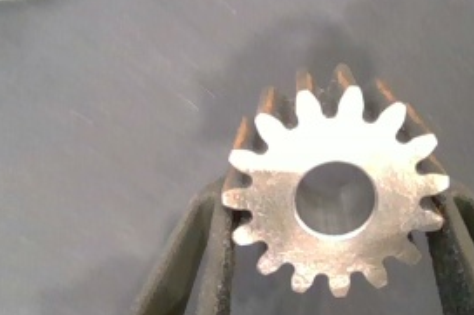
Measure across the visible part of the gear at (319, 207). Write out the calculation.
True span ≈ 3.7 cm
Edges: (280, 267), (393, 98)
Span in the image = √((393 - 280)² + (267 - 98)²) = 203 px
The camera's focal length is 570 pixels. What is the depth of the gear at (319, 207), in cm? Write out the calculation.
Depth = focal length · true span / span in the image = 570 · 3.7 / 203 = 10.4 cm
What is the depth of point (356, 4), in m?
0.18
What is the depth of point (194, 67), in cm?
19.3
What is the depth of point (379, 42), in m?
0.19
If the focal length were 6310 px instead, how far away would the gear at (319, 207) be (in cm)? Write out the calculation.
Depth = focal length · true span / span in the image = 6310 · 3.7 / 203 = 115.0 cm
